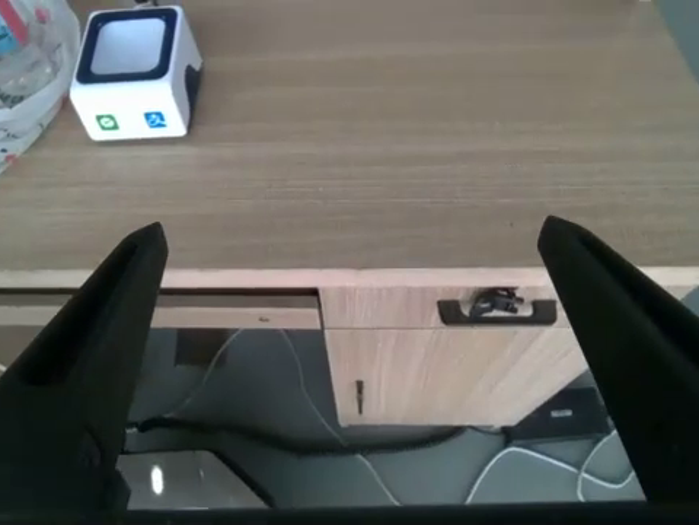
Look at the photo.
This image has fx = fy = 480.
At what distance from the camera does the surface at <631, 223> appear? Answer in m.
0.430 metres.
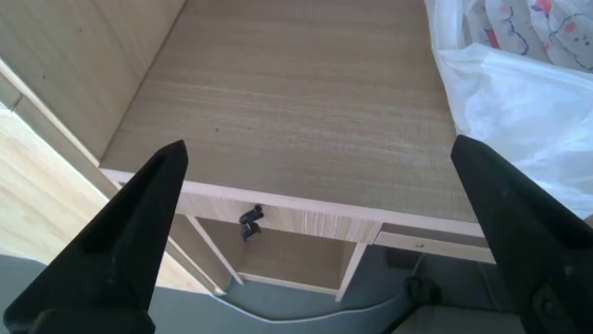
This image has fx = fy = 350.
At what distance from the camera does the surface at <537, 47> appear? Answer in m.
0.465 metres.
